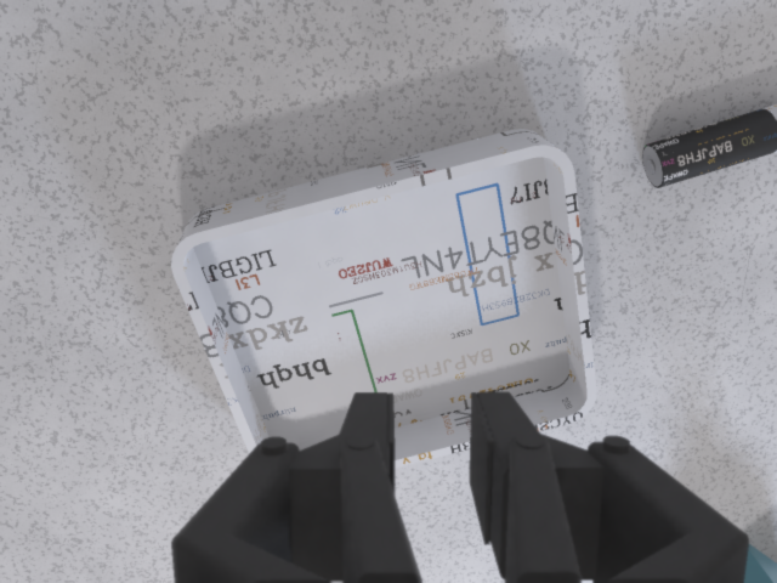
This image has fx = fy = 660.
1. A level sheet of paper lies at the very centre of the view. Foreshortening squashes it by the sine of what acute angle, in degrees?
63
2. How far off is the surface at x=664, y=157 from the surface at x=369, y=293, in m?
0.148
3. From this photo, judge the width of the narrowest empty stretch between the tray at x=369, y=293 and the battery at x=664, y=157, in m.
0.041
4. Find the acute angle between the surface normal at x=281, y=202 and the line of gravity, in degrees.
90
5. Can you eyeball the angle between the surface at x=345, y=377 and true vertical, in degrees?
90
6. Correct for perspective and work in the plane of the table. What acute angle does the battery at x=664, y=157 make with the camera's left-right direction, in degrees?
16
